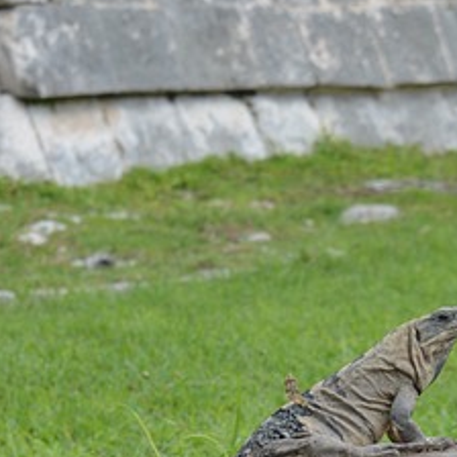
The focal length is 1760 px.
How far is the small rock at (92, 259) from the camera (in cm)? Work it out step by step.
Edge pixels: (72, 262), (116, 260)
True size ≈ 25.5 cm
Apparent size = √((116 - 72)² + (262 - 260)²) = 44 px
Distance from the camera = focal length × true size / apparent size = 1760 × 25.5 / 44 = 1020.0 cm
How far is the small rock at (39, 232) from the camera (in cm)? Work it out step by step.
Edge pixels: (23, 243), (58, 221)
True size ≈ 24.7 cm
Apparent size = √((58 - 23)² + (243 - 221)²) = 41 px
Distance from the camera = focal length × true size / apparent size = 1760 × 24.7 / 41 = 1060.3 cm
